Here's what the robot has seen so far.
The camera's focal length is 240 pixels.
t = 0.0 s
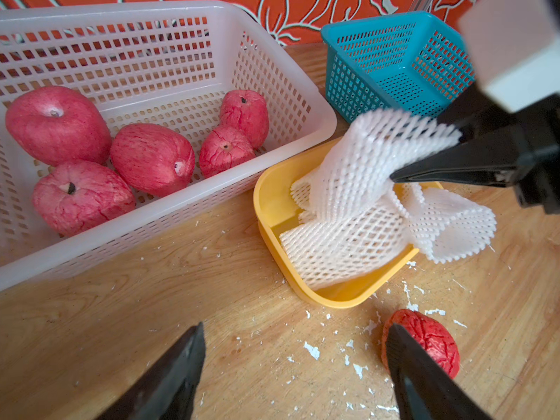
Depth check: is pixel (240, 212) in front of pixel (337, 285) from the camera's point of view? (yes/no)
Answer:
no
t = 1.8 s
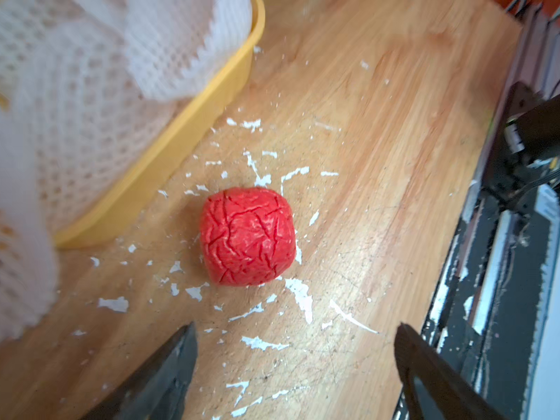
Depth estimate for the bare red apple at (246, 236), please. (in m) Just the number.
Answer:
0.139
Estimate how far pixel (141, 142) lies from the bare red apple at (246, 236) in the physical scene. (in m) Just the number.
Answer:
0.078
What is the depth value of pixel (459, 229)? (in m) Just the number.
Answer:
0.249
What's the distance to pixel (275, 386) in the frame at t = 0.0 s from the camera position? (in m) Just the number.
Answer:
0.233
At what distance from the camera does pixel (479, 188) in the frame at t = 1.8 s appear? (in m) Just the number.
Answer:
0.267
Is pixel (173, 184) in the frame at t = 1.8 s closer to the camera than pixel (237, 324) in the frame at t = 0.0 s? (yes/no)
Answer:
yes
